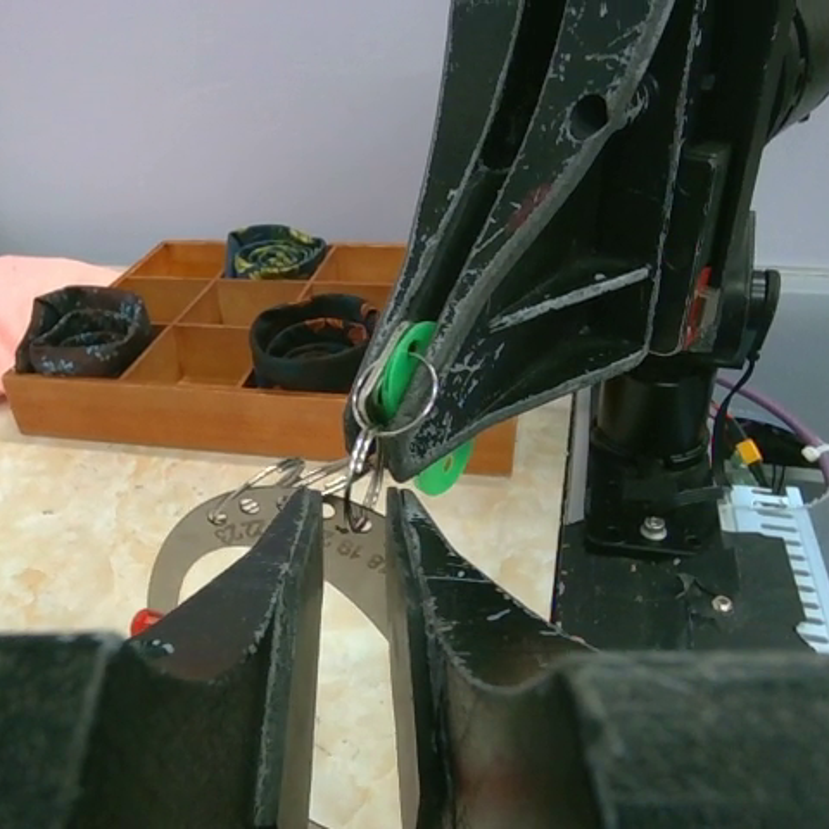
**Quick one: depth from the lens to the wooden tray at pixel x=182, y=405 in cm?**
49

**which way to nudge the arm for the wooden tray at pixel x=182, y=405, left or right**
left

